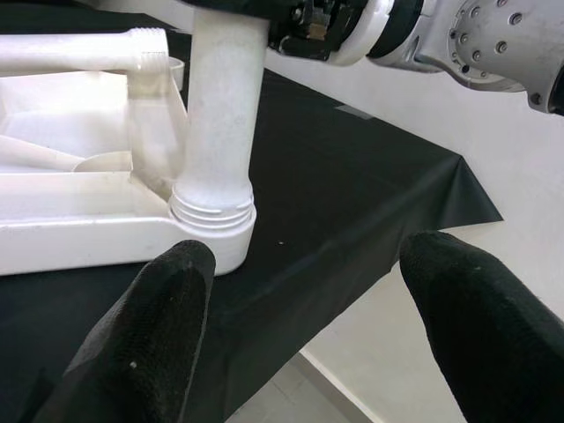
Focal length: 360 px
depth reading for pixel (x=171, y=283)	74 mm
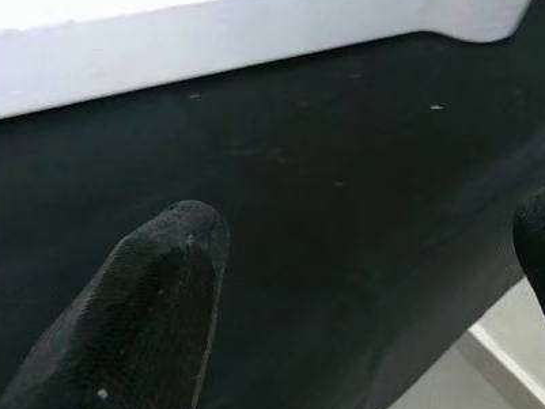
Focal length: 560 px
depth reading for pixel (x=82, y=122)	246 mm
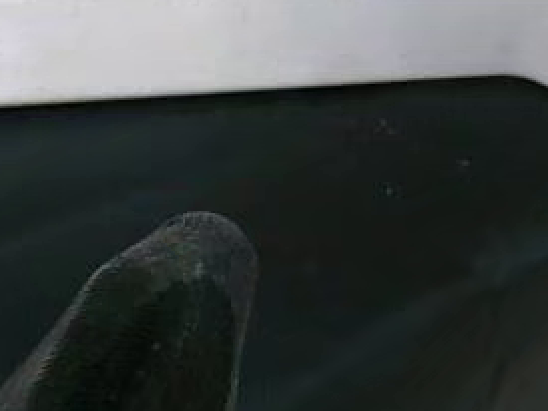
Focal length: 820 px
depth reading for pixel (x=278, y=89)	303 mm
